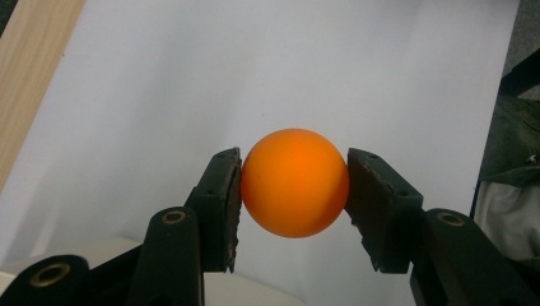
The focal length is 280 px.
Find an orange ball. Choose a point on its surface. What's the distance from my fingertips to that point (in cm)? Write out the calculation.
Where the fingertips would meet: at (293, 171), depth: about 11.4 cm
Orange ball: at (294, 175), depth: about 8.0 cm
Forward = object depth - fingertip depth = 8.0 - 11.4 = -3.4 cm
Right of the fingertips: about -0.2 cm
Down from the fingertips: about -0.1 cm
Straight-line distance = sqrt(forward^2 + right^2 + down^2) = sqrt((-3.4)^2 + (-0.2)^2 + (-0.1)^2) = 3.4 cm
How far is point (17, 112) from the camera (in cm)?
33.9
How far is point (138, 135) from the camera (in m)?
0.32
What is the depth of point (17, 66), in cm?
34.7
